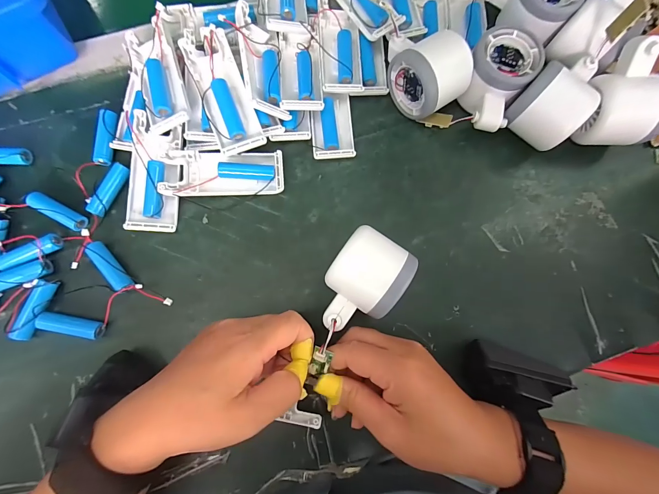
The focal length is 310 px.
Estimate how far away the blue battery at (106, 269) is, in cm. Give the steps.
Edges: (90, 242), (125, 287)
Physical size ≈ 4.9 cm
Size in the image = √((125 − 90)² + (287 − 242)²) = 57 px
Depth = focal length × physical size ÷ size in the image = 310 × 4.9 ÷ 57 = 26.6 cm
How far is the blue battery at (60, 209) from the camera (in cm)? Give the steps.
Edges: (27, 195), (87, 228)
Physical size ≈ 6.0 cm
Size in the image = √((87 − 27)² + (228 − 195)²) = 68 px
Depth = focal length × physical size ÷ size in the image = 310 × 6.0 ÷ 68 = 27.4 cm
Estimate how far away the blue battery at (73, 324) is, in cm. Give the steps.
Edges: (35, 318), (102, 331)
Physical size ≈ 5.7 cm
Size in the image = √((102 − 35)² + (331 − 318)²) = 68 px
Depth = focal length × physical size ÷ size in the image = 310 × 5.7 ÷ 68 = 26.0 cm
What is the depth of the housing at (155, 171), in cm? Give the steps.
Edges: (143, 110), (136, 230)
Physical size ≈ 10.6 cm
Size in the image = √((143 − 136)² + (230 − 110)²) = 120 px
Depth = focal length × physical size ÷ size in the image = 310 × 10.6 ÷ 120 = 27.4 cm
